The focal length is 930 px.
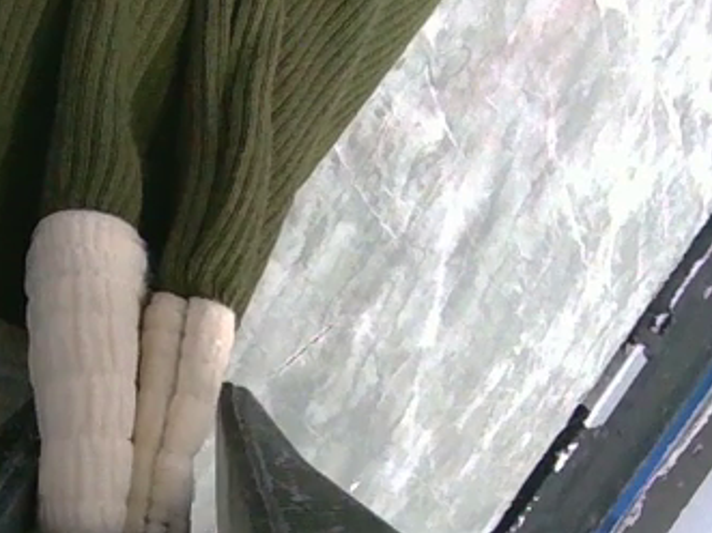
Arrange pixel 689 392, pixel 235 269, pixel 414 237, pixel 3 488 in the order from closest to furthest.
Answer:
pixel 3 488
pixel 235 269
pixel 414 237
pixel 689 392

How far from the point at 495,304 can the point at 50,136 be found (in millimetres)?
150

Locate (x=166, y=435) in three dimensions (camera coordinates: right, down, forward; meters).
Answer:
(-0.023, 0.021, 0.111)

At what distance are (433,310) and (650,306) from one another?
0.110m

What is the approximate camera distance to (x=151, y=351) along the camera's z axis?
0.112m

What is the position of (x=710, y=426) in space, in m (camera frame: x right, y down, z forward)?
(0.129, 0.060, 0.373)

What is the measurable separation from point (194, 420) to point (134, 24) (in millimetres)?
49

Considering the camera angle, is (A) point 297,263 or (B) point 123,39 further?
(A) point 297,263

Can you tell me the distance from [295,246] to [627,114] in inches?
4.24

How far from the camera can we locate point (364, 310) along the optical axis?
20.2 centimetres

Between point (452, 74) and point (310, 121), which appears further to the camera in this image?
point (452, 74)

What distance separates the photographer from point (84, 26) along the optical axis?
0.348ft

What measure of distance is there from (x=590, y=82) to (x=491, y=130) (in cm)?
3.4

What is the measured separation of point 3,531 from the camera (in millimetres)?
82

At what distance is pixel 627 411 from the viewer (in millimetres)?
322

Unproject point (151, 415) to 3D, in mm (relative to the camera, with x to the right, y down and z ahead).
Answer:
(-25, 18, 111)

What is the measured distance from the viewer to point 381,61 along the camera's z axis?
5.81 inches

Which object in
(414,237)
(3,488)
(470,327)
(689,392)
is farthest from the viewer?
(689,392)

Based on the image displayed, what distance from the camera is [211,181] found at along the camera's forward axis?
0.382 ft

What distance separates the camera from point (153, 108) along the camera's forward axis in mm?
115

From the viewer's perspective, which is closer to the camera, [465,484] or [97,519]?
[97,519]

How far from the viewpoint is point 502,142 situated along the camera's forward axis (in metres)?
0.213
